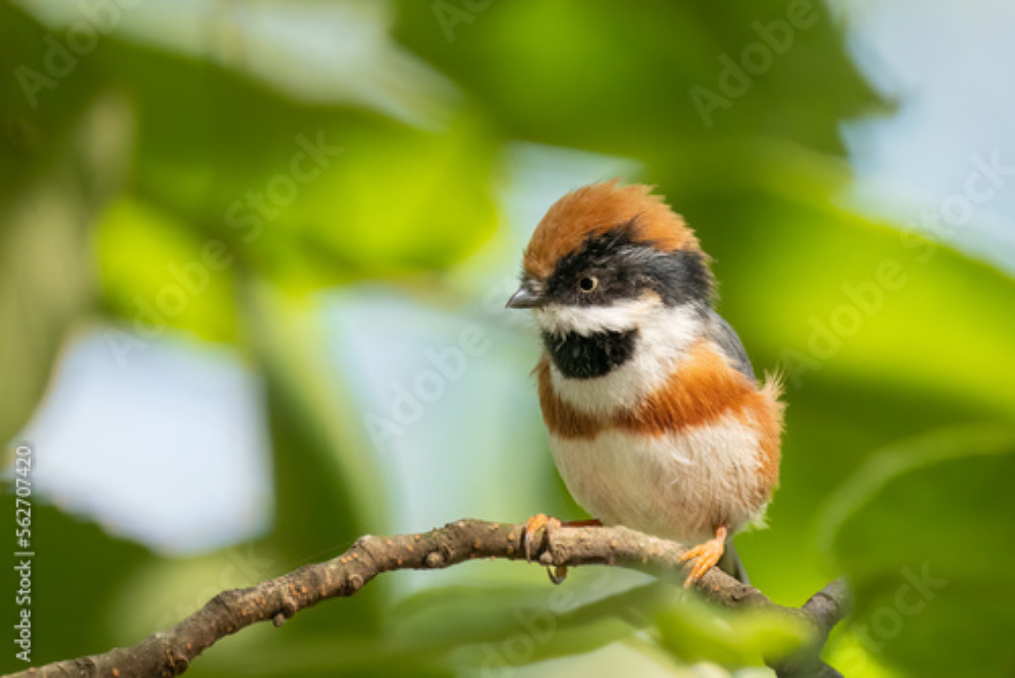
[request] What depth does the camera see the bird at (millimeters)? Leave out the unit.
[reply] 251
